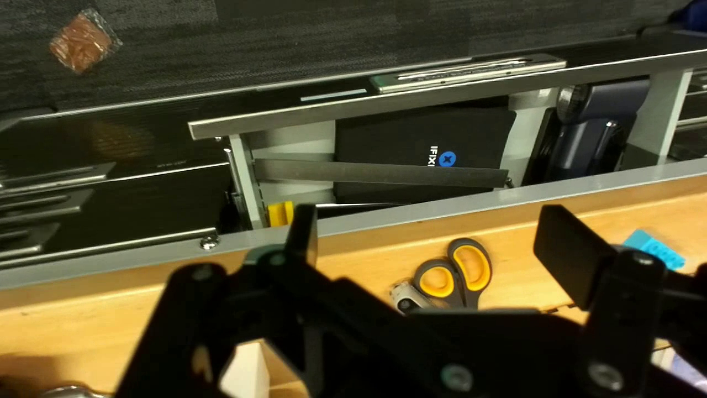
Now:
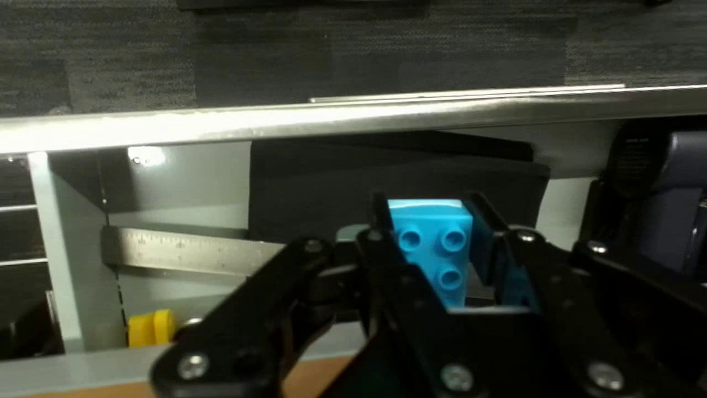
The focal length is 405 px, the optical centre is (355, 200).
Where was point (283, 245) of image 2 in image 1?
[358, 164]
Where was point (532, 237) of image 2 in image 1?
on the gripper
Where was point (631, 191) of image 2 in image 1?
[566, 119]
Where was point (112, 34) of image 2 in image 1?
out of view
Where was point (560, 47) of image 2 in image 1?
out of view
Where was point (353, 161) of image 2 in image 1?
[398, 112]
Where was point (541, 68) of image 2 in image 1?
out of view
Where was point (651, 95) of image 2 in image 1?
[580, 68]
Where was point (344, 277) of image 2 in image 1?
on the gripper
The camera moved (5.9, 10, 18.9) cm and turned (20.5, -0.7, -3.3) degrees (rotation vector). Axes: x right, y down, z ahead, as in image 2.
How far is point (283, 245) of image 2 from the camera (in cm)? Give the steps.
Same point in image 1: (358, 164)
Lens distortion: small
With the camera's turn undone = (358, 164) rotated by (-20.5, 0.7, 3.3) degrees = (361, 312)
Parallax in x = 361 - 283 = 78 px
Pixels from centre = 361 - 355 = 6 px
Depth = (focal length · move right - pixels from centre · move ahead) / parallax = (405 · 5.9 - 6 · 18.9) / 78 = (2389.5 - 113.4) / 78 = 2276.1 / 78 = 29.2 cm
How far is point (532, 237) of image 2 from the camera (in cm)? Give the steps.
Same point in image 1: it moves with the camera, so can't triangulate
Estimated depth ≈ 12.7 cm
